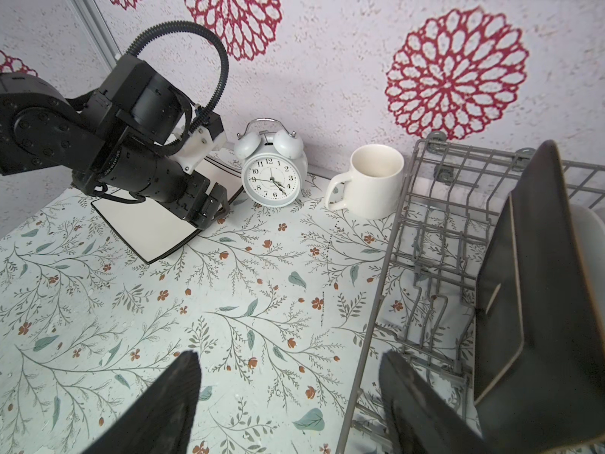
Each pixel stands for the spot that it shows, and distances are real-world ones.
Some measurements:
range point [192, 43] to point [242, 288]: 468 mm.
point [585, 429] range from camera: 122 mm.
nearest to cam (point [512, 369]|point [319, 383]): Point [512, 369].
point [192, 43] depth: 498 mm.
distance between point [512, 369] and point [585, 429]: 52 mm.
